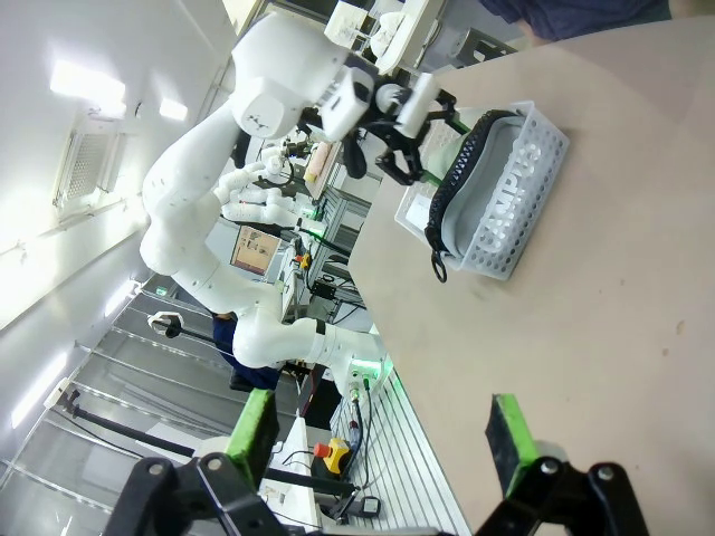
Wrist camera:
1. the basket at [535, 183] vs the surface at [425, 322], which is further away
The surface at [425, 322]
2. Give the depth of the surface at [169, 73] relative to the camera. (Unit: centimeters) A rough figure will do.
321 centimeters
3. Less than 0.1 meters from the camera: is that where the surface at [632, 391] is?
Nope
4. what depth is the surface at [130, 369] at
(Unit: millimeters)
3341 millimeters
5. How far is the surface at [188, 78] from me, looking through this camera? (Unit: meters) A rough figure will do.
3.74 meters
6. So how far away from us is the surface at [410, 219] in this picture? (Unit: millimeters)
659 millimeters
